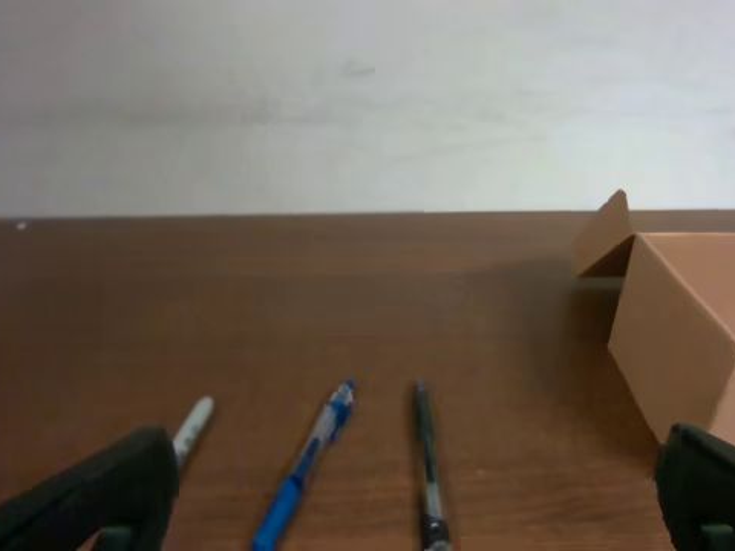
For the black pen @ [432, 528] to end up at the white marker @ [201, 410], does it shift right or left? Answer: Left
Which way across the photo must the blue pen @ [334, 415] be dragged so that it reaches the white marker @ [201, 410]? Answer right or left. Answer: Left
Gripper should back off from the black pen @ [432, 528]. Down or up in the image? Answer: Up
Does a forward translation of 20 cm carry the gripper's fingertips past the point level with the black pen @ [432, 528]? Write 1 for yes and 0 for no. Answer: 1
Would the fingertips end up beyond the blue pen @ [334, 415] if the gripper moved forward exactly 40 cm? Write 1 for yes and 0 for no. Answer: 1
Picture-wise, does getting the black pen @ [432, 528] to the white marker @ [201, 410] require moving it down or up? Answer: Up
